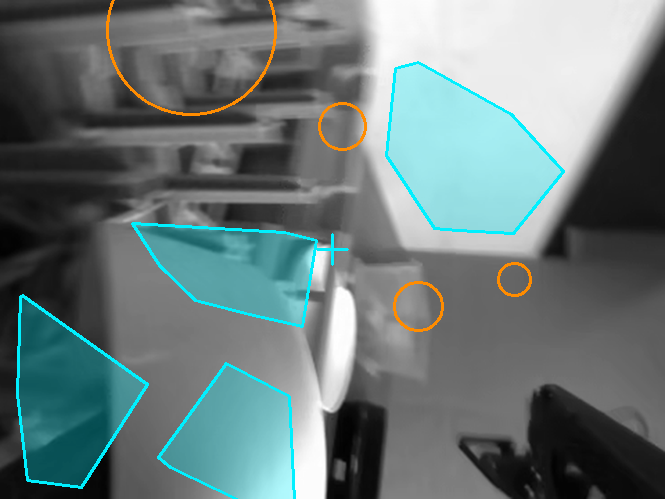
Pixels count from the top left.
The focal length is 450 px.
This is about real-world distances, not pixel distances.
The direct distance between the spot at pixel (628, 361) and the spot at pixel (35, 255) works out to 124.6 cm.
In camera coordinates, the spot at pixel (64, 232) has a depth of 18.4 cm.
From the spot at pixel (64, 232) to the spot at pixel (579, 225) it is 123.5 cm.
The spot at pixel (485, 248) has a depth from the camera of 119.7 cm.
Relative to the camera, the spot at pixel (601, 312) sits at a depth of 110.7 cm.
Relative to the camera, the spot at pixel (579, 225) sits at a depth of 115.7 cm.
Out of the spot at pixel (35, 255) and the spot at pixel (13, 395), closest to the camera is the spot at pixel (13, 395).
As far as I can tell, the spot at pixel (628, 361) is 106.1 cm from the camera.
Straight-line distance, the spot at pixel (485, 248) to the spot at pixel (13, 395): 120.2 cm.
